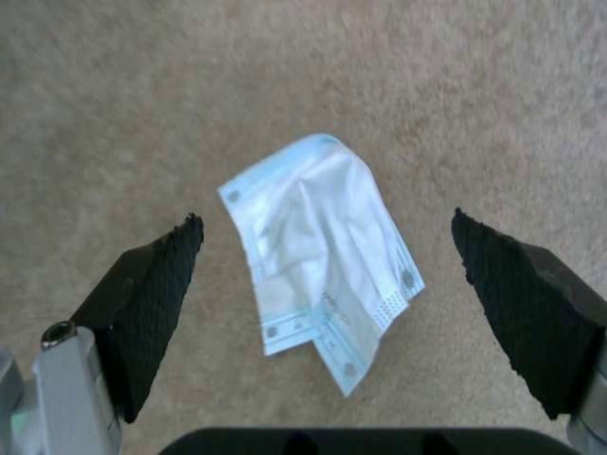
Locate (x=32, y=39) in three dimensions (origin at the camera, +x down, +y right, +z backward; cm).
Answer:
(-10.0, -19.8, -22.3)

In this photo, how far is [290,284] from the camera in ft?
0.552

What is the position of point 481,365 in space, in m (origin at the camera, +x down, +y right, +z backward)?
(0.056, 0.093, -0.163)

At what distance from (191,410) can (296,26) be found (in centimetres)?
18.9

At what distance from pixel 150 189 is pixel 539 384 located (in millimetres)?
206

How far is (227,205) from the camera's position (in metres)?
0.184

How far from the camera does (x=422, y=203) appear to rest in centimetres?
17.6

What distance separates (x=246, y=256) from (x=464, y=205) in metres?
0.126

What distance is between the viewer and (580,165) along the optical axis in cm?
16.8

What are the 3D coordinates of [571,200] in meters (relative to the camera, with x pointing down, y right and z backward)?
(-0.009, 0.143, -0.166)

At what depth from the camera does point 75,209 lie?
8.00 inches

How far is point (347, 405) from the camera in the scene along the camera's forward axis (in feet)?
0.553

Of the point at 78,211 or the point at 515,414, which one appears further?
the point at 78,211

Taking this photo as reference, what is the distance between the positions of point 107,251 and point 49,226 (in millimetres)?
46

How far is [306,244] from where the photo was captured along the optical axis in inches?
6.49

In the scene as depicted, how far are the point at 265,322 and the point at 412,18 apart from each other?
0.163 metres

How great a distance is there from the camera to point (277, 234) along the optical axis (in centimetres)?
17.0

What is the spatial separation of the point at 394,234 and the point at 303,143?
0.210ft

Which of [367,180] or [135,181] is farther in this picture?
[135,181]

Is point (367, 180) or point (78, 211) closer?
point (367, 180)

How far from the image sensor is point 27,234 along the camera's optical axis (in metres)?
0.206
